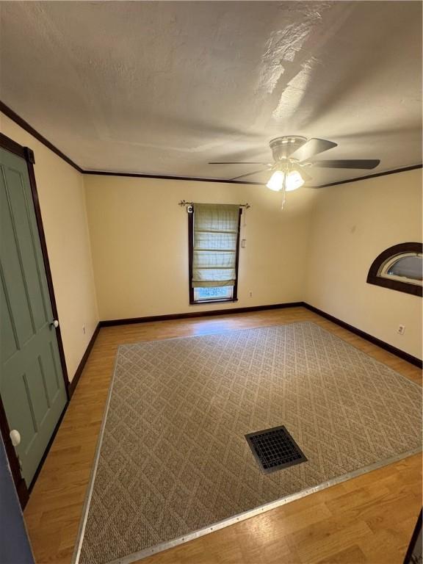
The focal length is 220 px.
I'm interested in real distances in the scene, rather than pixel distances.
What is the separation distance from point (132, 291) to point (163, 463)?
254 centimetres

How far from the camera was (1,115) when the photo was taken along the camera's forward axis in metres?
1.35

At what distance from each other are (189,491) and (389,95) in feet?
8.58

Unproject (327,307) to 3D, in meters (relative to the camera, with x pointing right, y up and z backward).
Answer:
(2.09, -0.45, -4.02)

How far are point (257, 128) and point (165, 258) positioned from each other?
2387mm

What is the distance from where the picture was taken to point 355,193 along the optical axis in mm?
3377

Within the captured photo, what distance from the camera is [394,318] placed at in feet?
9.64

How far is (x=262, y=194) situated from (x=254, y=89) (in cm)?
276

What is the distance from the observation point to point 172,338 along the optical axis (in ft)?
10.8

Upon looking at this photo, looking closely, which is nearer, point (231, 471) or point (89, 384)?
point (231, 471)

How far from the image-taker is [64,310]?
219 centimetres

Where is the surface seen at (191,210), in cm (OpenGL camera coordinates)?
(-32, 113, -352)

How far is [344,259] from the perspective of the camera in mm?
3643

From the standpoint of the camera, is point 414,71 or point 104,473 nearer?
point 414,71

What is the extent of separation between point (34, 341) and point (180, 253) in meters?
2.41

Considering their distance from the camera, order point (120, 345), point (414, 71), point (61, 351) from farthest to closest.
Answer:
point (120, 345), point (61, 351), point (414, 71)

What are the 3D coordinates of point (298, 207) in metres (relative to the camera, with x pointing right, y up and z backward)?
(1.60, 1.37, -4.12)

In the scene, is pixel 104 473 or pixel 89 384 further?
pixel 89 384

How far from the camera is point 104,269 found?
3463 mm

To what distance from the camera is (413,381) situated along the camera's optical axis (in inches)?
96.0

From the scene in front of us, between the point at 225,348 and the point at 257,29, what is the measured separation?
289 centimetres

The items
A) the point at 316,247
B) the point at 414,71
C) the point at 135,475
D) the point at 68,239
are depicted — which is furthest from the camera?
the point at 316,247

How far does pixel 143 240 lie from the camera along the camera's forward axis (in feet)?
11.5
